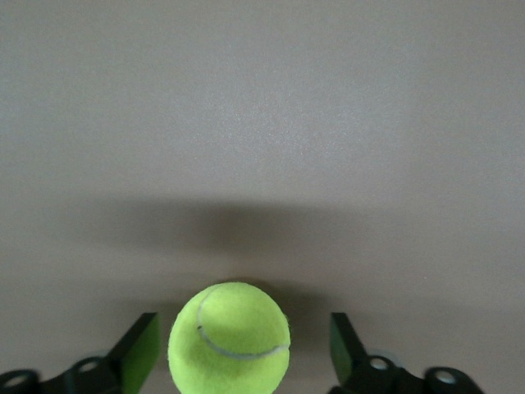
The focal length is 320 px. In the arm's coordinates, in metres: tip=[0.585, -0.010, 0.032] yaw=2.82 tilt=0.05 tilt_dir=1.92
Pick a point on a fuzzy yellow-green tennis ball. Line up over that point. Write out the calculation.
Fuzzy yellow-green tennis ball: pixel (229, 338)
Spot straight below the gripper: (245, 320)
Gap right in the image ≈ -0.007 m
Gap up in the image ≈ -0.001 m
Image right, in the arm's axes = (cos(yaw), sin(yaw)) = (cos(2.82), sin(2.82)) = (-0.949, 0.316)
Image up, in the arm's axes = (-sin(yaw), cos(yaw)) = (-0.316, -0.949)
Move = gap right × image right + gap up × image up = -0.007 × (-0.949, 0.316) + (-0.001) × (-0.316, -0.949) = (0.007, -0.001) m
Goal = tip + move = (0.585, -0.010) + (0.007, -0.001) = (0.592, -0.011) m
Length of the move = √(0.007² + (-0.001)²) = 0.007 m
Already lined up (within 0.02 m)? 0.007 < 0.02, so yes
